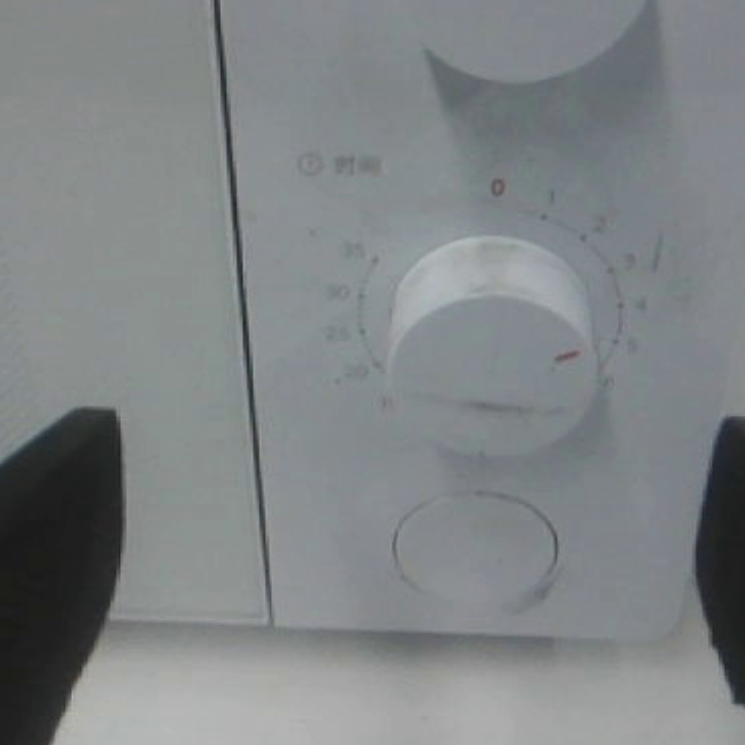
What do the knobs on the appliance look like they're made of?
White plastic
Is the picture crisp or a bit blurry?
A bit blurry and hazy
How far from the camera would you say the round button near <476, 545> is? No need to be exact. Use a full sentence.
From where the picture was taken, the round button near <476, 545> is about 0.22 m away.
Tell me if the round button near <476, 545> would slide into a 0.02 m opening without touching the sides.
no
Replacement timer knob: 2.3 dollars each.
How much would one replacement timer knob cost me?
A replacement timer knob costs 2.3 dollars.
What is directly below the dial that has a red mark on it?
A round button
